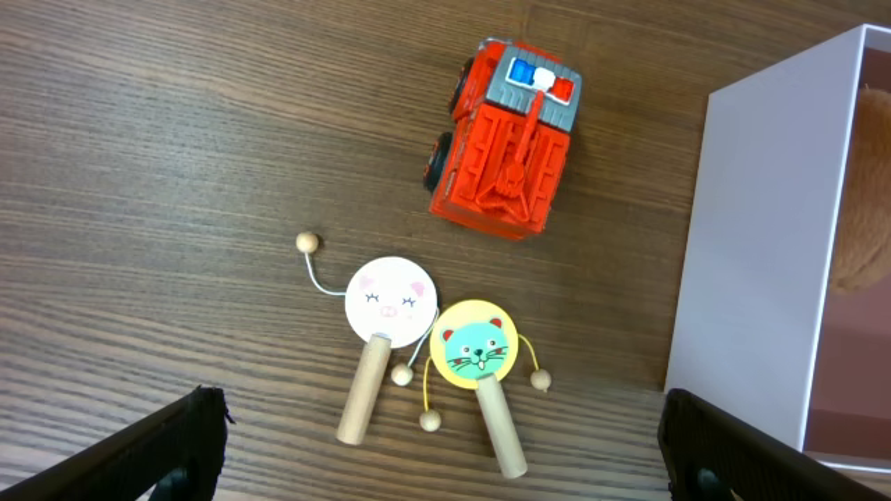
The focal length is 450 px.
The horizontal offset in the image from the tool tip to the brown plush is 0.28 m to the right.
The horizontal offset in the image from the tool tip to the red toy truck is 0.02 m to the right.
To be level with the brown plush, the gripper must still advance 0.19 m.
